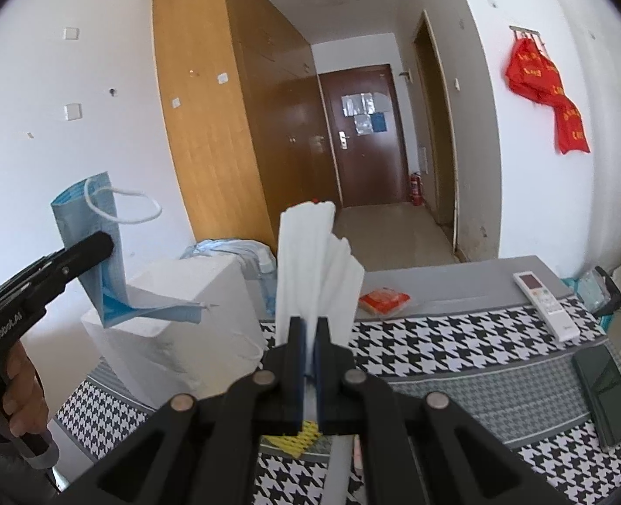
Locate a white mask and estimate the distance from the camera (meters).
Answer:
[314, 264], 0.138 meters

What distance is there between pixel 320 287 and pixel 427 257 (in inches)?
86.63

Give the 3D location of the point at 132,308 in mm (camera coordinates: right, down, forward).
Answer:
(-122, 38, 151)

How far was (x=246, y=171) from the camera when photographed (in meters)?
1.423

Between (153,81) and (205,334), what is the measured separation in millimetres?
1767

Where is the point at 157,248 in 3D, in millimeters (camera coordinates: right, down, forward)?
(-881, -26, 1361)

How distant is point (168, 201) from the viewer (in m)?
1.457

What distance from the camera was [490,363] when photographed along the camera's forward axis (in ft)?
0.881

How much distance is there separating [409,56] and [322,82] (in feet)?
4.391

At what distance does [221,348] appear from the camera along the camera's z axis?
11.28 inches

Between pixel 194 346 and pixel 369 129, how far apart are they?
3.745 m

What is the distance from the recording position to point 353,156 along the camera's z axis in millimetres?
3602

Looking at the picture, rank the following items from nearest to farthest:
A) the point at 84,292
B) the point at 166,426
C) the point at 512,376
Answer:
the point at 166,426 < the point at 512,376 < the point at 84,292

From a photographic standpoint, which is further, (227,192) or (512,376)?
(227,192)

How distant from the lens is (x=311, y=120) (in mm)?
2635

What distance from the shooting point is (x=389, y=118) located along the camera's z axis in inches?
128.10

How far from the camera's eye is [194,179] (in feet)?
4.971

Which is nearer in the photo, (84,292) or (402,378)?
(402,378)
